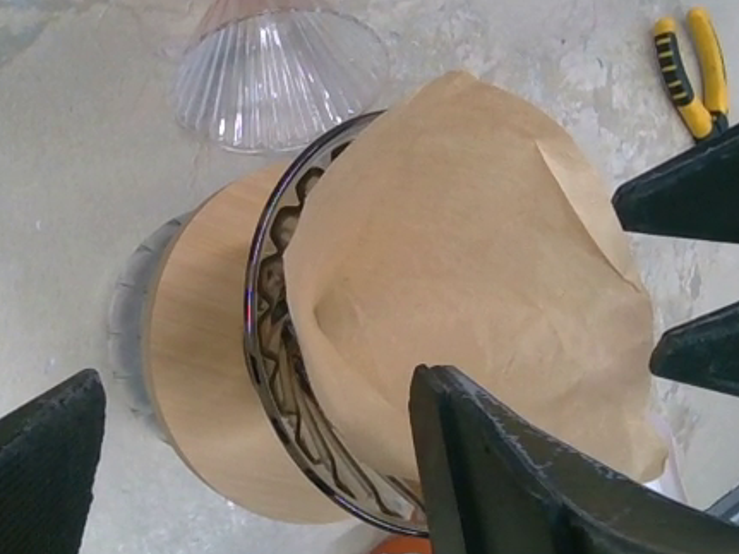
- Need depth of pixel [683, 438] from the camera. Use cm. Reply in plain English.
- The distance between the lens and pixel [683, 438] is 50.8 cm.
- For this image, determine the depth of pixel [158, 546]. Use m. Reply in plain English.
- From the viewpoint of this photo, pixel [158, 546] is 0.316 m away.
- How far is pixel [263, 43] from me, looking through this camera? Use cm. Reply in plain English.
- Along the camera's viewing axis, pixel [263, 43] is 34.6 cm out.
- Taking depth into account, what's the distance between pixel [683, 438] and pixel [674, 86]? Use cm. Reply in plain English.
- The direct distance between pixel [683, 438] and pixel [674, 86] works out to 23.6 cm.
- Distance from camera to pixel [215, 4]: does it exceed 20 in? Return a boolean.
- False
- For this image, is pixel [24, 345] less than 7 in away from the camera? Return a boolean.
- False
